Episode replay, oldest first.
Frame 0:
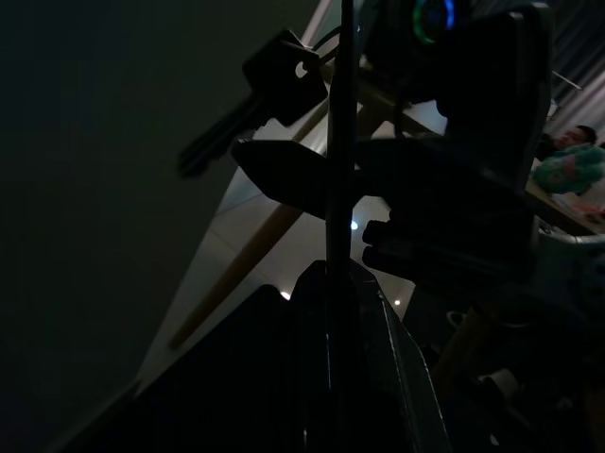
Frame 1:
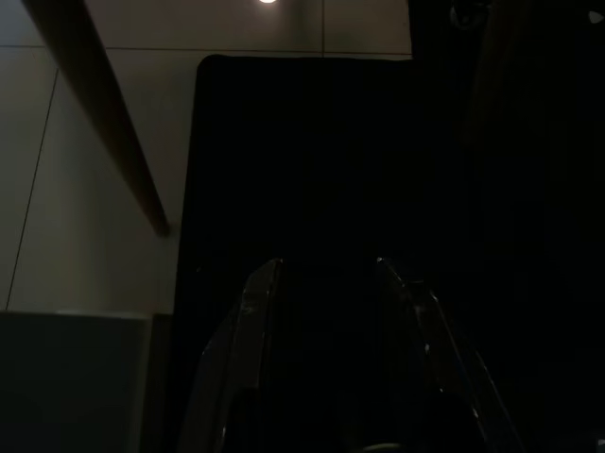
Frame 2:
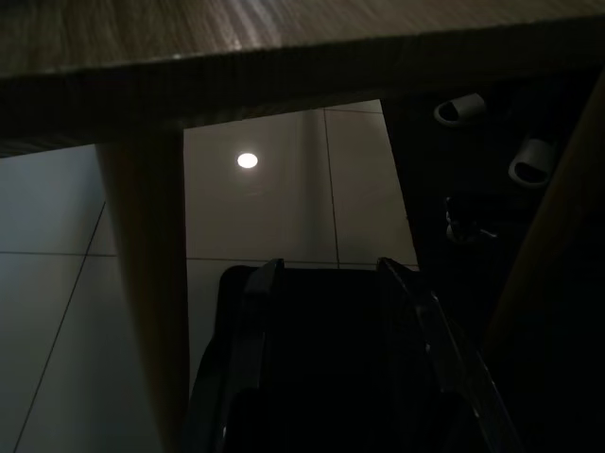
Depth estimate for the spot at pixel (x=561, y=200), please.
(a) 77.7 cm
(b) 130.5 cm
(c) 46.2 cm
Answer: c
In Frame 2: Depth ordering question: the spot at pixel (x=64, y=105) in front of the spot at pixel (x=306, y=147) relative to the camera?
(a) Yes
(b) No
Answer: a
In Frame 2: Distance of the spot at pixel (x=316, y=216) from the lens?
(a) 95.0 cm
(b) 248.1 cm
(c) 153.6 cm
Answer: a
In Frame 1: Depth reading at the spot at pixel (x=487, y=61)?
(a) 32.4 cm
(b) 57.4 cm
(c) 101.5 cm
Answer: b
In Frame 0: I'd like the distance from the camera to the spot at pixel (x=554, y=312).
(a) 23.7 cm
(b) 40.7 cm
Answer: a
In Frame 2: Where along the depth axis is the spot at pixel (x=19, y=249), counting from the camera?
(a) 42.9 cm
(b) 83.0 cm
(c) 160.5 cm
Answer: b
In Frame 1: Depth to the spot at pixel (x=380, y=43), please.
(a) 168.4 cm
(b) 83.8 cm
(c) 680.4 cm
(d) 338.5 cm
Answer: b
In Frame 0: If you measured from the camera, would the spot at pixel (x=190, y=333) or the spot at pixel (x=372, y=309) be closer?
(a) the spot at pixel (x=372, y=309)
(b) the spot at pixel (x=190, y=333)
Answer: a
